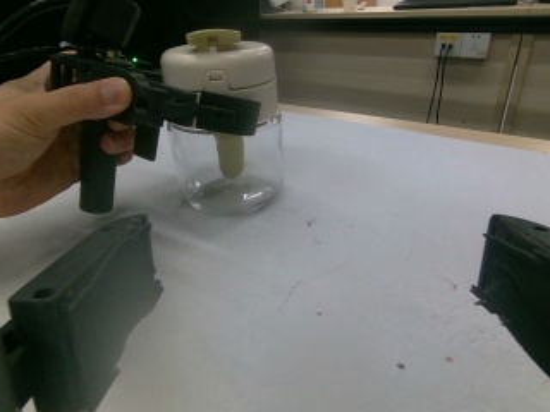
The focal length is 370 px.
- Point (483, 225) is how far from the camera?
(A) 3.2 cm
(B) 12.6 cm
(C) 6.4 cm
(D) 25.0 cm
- D
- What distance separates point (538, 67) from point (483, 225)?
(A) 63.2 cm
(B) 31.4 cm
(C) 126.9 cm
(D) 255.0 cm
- C
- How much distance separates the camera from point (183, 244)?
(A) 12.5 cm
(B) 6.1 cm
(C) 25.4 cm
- C
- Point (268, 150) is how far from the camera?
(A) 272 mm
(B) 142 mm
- A
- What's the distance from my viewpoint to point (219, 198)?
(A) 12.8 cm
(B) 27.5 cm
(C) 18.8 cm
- B
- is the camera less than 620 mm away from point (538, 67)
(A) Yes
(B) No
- B
